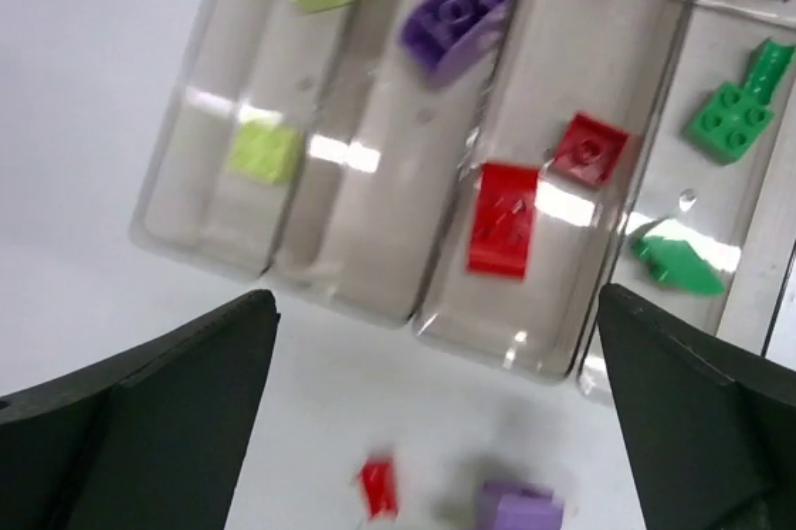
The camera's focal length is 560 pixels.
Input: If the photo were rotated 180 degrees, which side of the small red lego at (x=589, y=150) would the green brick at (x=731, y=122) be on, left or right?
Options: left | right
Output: left
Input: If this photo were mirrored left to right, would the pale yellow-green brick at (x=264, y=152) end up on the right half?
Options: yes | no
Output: yes
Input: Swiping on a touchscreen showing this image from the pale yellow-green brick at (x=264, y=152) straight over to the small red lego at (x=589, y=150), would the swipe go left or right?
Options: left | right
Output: right
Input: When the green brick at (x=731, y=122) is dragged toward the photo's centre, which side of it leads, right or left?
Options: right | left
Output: left
